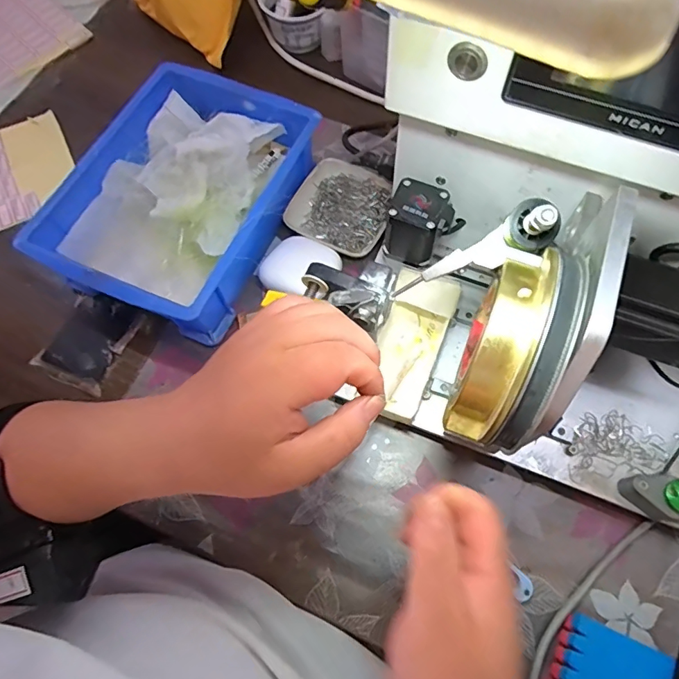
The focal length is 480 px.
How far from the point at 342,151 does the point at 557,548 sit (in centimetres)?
46.3

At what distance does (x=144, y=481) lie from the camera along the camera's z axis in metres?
0.25

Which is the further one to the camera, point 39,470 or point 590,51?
point 39,470

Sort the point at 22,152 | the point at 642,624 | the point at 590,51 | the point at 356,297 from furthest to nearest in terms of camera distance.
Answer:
the point at 22,152, the point at 642,624, the point at 356,297, the point at 590,51

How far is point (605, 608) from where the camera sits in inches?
14.07

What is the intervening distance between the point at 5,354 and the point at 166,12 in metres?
0.46

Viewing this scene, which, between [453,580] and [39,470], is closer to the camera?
[453,580]

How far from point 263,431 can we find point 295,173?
1.033ft

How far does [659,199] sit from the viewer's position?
0.31 meters

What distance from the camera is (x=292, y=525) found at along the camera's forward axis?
395mm

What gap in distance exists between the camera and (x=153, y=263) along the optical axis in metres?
0.48

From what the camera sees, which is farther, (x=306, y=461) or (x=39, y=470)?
(x=39, y=470)

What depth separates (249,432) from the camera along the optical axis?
21.8 centimetres

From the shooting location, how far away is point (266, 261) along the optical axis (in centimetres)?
46.9

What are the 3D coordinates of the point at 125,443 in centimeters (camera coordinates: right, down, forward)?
(-10.9, 5.3, 25.1)

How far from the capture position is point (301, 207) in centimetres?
50.1

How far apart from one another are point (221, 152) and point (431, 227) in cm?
23.1

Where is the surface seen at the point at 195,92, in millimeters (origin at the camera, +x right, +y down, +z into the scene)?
(-154, -267, 525)

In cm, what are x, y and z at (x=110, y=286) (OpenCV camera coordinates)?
(-19.2, -4.5, 41.5)

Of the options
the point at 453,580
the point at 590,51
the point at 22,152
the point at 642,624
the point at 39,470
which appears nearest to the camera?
the point at 590,51

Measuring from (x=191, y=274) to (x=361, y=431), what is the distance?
31.1cm

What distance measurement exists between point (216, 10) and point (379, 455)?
0.53m

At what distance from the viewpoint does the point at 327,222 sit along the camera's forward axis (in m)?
0.49
